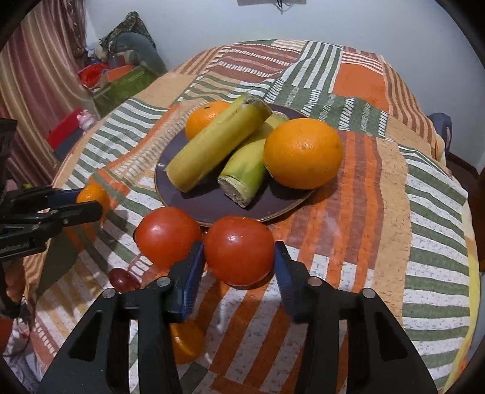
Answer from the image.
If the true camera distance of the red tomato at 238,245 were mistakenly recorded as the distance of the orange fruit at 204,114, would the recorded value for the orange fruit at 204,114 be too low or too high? too low
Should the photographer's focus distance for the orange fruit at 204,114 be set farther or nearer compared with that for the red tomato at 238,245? farther
